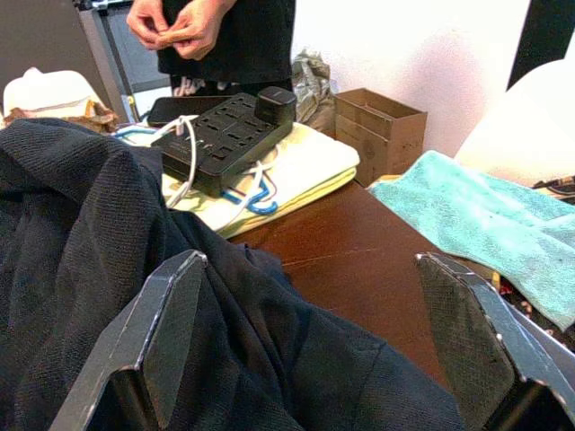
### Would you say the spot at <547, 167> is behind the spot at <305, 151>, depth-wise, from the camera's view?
Yes.

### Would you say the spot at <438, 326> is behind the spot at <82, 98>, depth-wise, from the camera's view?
No.

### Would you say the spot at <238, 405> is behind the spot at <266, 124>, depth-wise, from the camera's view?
No.

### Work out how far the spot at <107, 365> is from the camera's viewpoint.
The range from the camera to the spot at <107, 365> is 6.6cm.

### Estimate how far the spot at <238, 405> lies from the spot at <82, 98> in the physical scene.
Measured point to point, the spot at <82, 98> and the spot at <238, 405> are 42.2cm apart.

